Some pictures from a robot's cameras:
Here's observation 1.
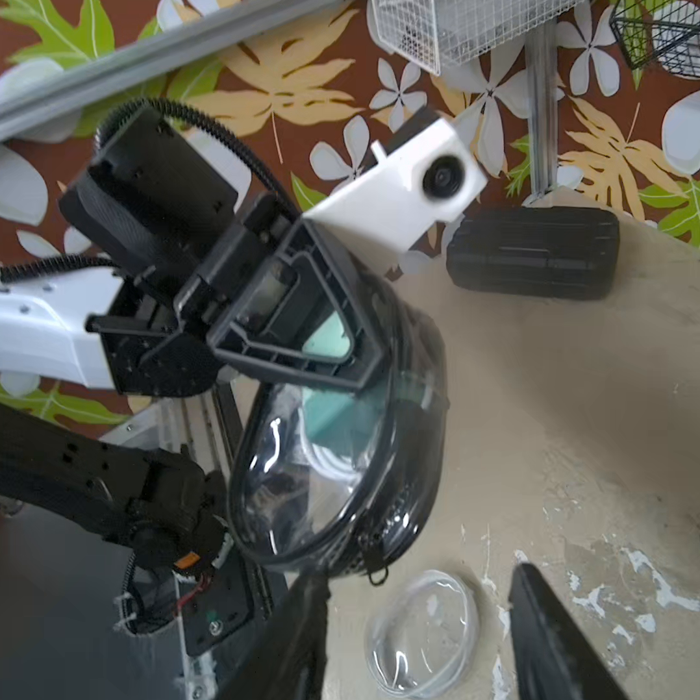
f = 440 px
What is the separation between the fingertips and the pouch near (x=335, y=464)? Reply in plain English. Around 59 mm, I'd say.
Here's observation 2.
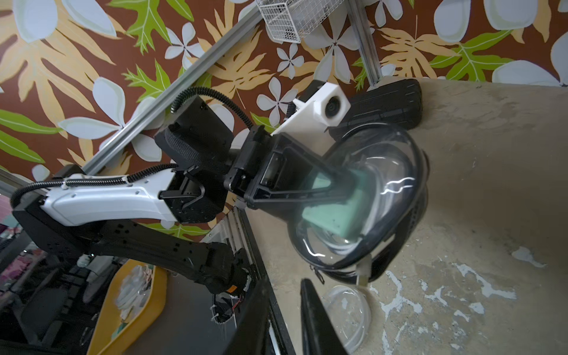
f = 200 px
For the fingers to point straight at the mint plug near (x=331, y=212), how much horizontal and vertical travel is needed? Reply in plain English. 34 mm right and 4 mm up, then it's aligned.
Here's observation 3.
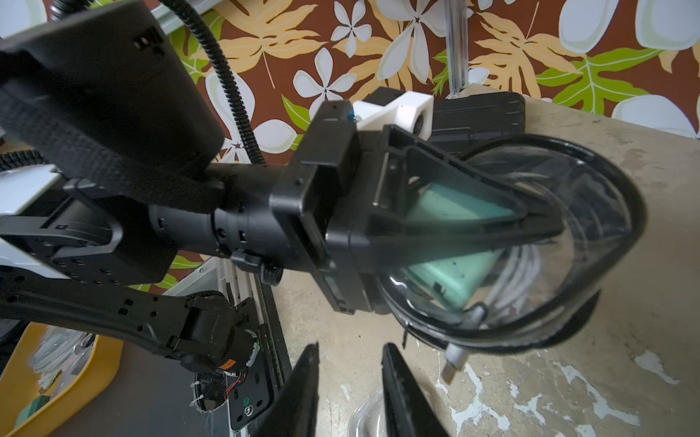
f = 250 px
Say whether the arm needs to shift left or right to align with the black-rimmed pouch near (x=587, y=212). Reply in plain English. The answer is right.
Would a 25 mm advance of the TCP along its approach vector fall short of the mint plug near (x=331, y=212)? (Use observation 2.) Yes.
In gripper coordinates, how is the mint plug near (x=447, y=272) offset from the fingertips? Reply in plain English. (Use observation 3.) Shift 38 mm right, 27 mm up and 16 mm forward.
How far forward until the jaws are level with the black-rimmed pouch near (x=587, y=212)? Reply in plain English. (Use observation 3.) 26 mm ahead.
